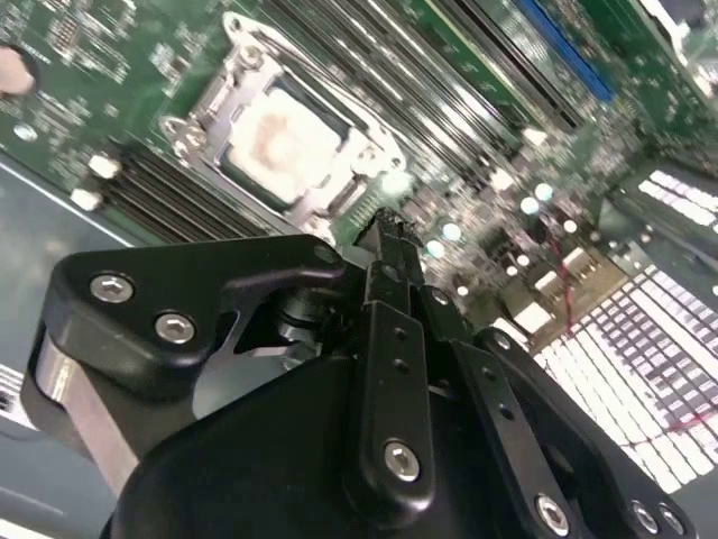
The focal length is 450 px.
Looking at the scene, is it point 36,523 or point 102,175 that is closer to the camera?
point 102,175

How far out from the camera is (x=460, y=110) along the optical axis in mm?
206

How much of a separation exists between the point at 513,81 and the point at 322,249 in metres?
0.139

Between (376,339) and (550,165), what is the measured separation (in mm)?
176

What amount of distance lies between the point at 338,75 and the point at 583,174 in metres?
0.132

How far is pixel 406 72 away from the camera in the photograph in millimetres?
198

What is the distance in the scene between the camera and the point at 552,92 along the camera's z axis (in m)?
0.199

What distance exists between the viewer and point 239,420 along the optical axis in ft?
0.215

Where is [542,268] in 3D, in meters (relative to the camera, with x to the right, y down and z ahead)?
(0.100, 0.001, 0.239)

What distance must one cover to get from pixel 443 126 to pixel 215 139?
107mm

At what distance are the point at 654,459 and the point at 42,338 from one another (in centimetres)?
18.9

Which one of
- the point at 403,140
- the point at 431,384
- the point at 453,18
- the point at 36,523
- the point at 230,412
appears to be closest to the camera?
the point at 230,412

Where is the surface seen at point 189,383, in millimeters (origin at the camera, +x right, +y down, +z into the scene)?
(-27, 18, 70)

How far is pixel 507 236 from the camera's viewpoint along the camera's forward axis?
23.9cm

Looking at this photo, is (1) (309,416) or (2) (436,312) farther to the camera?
(2) (436,312)

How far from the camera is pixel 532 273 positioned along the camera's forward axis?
0.799ft

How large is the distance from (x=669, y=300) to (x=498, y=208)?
86 mm

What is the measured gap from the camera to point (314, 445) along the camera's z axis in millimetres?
67

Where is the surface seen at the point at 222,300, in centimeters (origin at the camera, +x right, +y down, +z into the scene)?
(-2.6, 0.6, 8.5)

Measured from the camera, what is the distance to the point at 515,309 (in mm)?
235

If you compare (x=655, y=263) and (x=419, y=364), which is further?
(x=655, y=263)

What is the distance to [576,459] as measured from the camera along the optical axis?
9.1 cm

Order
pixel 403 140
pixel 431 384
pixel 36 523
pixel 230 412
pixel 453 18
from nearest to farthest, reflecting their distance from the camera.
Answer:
pixel 230 412 → pixel 431 384 → pixel 453 18 → pixel 403 140 → pixel 36 523
